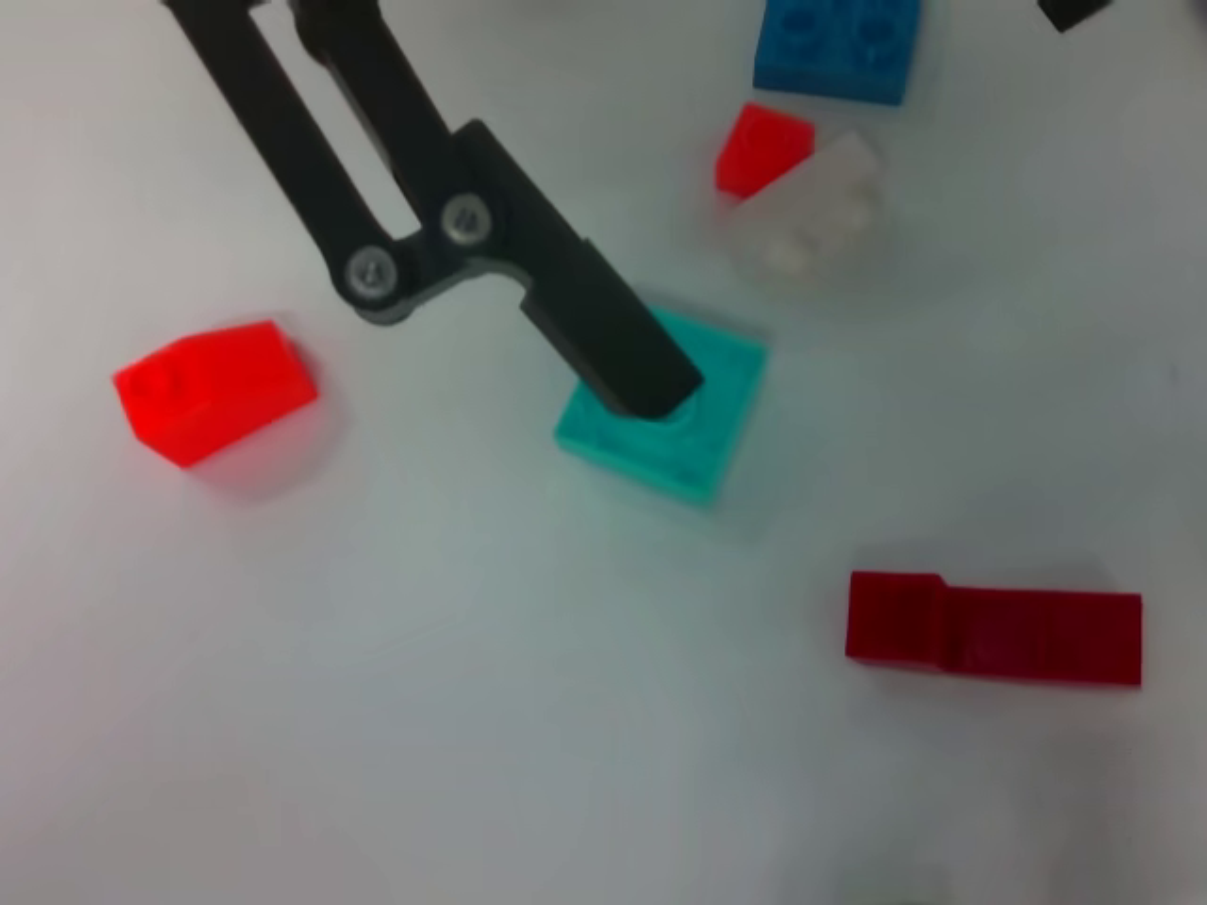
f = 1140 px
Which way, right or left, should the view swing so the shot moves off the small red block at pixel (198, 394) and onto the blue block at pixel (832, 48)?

right

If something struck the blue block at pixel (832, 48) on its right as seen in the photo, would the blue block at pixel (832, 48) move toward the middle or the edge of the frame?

the middle

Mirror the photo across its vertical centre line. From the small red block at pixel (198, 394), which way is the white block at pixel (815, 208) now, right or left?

left

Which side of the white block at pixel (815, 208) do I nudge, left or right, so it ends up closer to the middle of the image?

right

